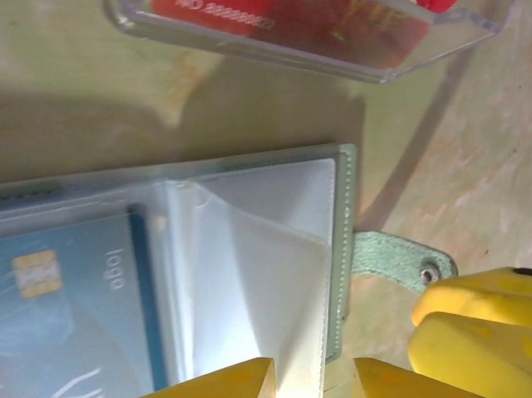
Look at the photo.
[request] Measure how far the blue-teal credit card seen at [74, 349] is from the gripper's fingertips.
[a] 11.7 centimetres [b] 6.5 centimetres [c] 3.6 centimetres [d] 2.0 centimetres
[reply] b
